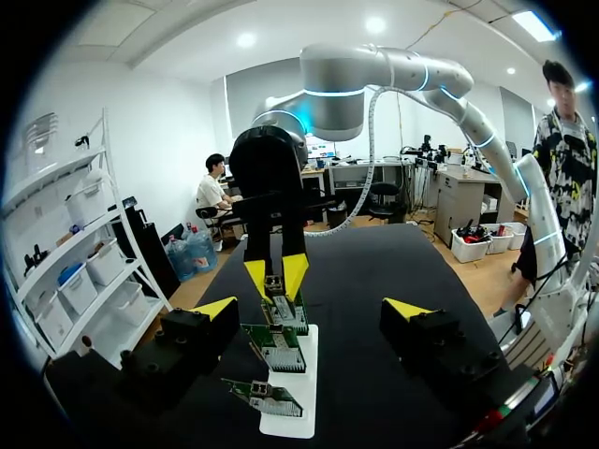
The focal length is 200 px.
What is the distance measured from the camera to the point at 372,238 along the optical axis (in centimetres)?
63.7

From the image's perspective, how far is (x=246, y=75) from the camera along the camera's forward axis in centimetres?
237.7

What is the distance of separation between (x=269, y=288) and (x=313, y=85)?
10.60 inches

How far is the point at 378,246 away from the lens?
588 millimetres

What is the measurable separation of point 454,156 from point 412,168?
2.258ft

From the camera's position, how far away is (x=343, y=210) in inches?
89.36

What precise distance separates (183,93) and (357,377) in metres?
3.36

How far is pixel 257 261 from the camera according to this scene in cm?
17.2

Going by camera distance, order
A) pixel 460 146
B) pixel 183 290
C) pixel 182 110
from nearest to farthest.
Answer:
pixel 183 290, pixel 182 110, pixel 460 146

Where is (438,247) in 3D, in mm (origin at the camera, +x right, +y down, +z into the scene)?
(1356, 195, 1734)

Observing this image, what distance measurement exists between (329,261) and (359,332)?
256 mm

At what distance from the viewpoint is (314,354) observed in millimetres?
299

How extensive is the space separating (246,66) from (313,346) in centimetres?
353.8

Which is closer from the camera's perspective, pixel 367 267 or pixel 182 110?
pixel 367 267

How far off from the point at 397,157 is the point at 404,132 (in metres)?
0.48

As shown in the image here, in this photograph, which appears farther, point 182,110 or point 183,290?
point 182,110

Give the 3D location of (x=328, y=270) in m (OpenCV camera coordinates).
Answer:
(0.052, 0.113, 0.521)

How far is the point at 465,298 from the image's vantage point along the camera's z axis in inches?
12.75

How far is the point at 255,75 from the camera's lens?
7.788ft

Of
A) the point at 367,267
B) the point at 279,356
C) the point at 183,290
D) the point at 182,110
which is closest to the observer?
the point at 279,356

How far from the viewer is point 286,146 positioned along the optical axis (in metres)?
0.17

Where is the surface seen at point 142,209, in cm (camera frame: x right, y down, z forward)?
(-179.5, -21.3, 156.2)

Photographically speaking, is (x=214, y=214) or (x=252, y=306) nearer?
(x=252, y=306)
